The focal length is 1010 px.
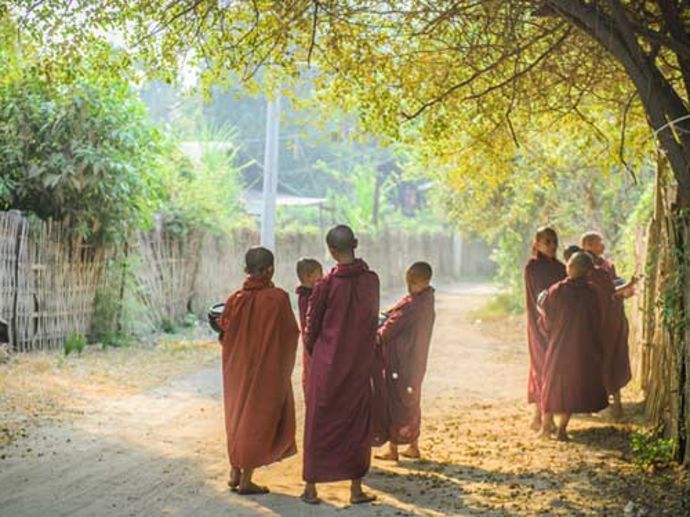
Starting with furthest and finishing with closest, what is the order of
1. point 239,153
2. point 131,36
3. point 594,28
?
point 239,153 → point 131,36 → point 594,28

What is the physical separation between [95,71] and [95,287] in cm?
696

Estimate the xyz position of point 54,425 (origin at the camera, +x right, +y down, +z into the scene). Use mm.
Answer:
(-2481, 1426, 8599)

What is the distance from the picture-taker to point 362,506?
250 inches

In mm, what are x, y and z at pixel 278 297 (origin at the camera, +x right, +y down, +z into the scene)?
(-442, 255, 6645)

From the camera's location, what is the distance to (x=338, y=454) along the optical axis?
6391mm

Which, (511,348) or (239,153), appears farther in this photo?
(239,153)

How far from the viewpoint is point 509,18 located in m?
7.50

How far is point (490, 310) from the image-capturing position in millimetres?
22056

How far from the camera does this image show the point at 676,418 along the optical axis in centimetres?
696

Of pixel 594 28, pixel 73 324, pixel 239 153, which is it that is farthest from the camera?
pixel 239 153

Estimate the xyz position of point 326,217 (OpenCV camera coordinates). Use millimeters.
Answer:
(-626, -1390, 33783)

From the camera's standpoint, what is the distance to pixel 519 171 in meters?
16.3

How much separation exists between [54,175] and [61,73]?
475 centimetres

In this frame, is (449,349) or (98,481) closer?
(98,481)

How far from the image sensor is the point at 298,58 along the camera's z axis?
8.45 m

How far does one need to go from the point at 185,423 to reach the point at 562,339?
3398 millimetres

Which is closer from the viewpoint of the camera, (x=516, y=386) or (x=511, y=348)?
(x=516, y=386)

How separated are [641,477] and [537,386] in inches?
77.8

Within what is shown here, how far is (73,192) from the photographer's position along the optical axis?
14039 millimetres

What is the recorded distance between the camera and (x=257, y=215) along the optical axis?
28.9m

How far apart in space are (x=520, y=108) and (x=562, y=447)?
10.8 ft

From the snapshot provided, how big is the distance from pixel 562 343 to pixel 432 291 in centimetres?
164
